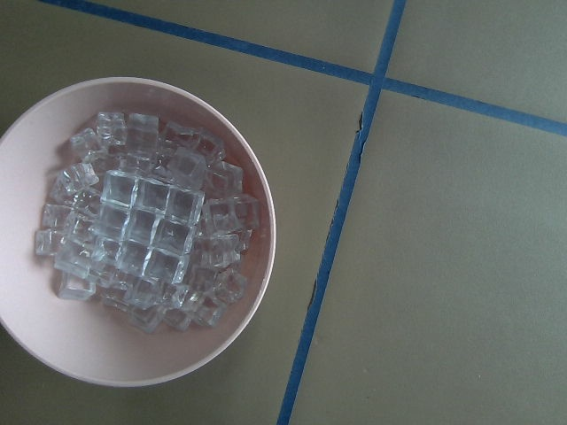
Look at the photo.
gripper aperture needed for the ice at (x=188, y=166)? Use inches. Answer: 1 inch
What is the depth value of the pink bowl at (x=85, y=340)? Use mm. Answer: 304 millimetres
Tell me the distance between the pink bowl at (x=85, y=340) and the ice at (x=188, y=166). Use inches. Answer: 6 inches
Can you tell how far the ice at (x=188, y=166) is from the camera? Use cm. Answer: 31 centimetres
